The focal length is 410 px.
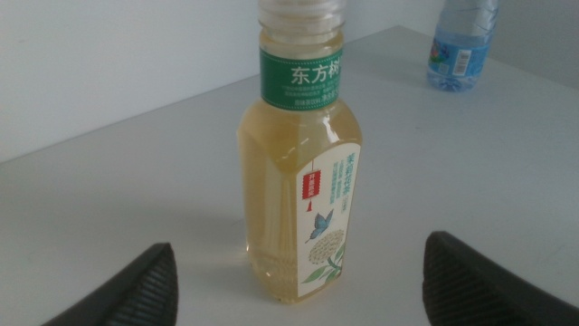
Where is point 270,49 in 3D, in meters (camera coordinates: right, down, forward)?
(-0.008, -0.050, 0.179)

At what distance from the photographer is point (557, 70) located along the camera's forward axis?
62.5 centimetres

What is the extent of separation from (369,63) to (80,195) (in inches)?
16.61

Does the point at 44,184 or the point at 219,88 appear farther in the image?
the point at 219,88

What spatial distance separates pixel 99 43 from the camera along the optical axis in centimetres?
41.7

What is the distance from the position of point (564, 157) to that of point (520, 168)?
0.06m

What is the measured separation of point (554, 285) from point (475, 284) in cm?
26.3

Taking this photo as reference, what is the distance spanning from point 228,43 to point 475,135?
0.31 metres

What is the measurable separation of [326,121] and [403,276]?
0.16 m

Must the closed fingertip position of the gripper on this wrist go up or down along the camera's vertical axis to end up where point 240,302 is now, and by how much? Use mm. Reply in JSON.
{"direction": "down", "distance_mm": 66}

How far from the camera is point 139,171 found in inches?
15.86

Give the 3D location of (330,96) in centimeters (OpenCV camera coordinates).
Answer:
(1.9, -3.2, 19.7)

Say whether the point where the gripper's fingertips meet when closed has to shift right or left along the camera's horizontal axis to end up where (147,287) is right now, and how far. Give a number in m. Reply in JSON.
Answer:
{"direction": "left", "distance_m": 0.038}

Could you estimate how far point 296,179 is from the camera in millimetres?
211

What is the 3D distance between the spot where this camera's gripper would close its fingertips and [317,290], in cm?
18.3

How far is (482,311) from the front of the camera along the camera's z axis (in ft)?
0.29

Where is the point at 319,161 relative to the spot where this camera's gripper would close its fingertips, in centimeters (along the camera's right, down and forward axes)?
(1.1, -3.2, 8.9)

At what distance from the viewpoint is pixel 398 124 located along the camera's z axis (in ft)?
1.55

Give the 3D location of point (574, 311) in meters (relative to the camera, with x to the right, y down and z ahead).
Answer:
(0.052, 0.027, 0.075)

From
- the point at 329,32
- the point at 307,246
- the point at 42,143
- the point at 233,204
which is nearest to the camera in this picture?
the point at 329,32

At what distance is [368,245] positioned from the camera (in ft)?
1.07

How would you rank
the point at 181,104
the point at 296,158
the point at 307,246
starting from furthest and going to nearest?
the point at 181,104
the point at 307,246
the point at 296,158

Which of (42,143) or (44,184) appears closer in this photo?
(44,184)

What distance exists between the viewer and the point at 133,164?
0.41m

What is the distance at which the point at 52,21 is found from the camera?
38.2 cm

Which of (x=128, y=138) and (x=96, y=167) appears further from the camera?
(x=128, y=138)

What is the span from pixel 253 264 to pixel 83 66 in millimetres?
279
